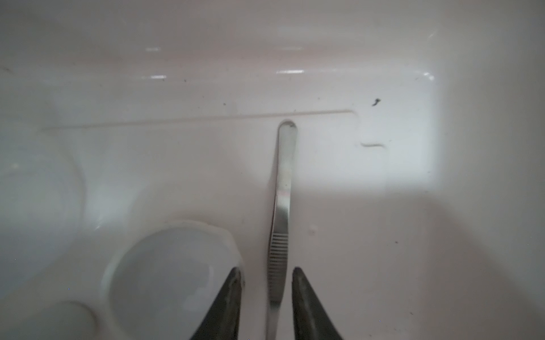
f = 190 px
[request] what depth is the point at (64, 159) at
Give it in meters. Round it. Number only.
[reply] 0.10
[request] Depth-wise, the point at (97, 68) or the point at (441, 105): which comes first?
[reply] point at (97, 68)
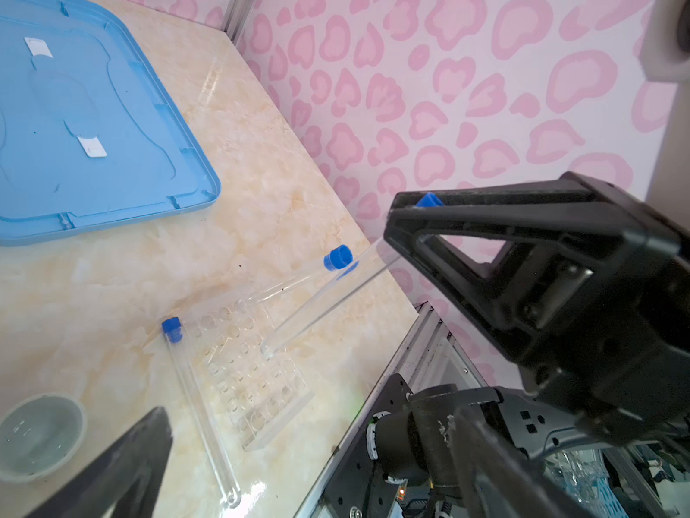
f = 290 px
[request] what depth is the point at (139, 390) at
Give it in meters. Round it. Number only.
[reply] 0.22
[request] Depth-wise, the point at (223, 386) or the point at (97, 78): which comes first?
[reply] point at (223, 386)
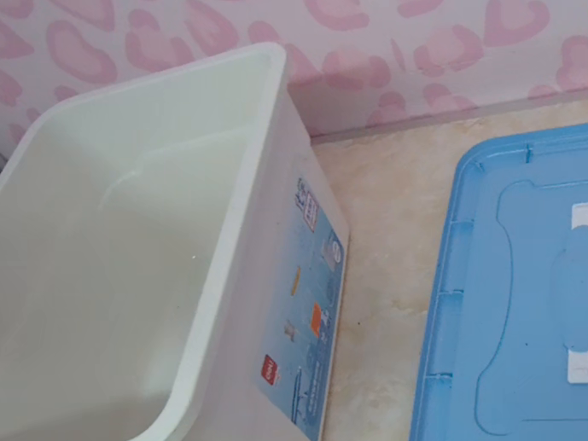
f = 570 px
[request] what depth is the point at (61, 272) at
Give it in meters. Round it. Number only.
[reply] 0.55
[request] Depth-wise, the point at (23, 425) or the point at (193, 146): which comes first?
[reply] point at (23, 425)
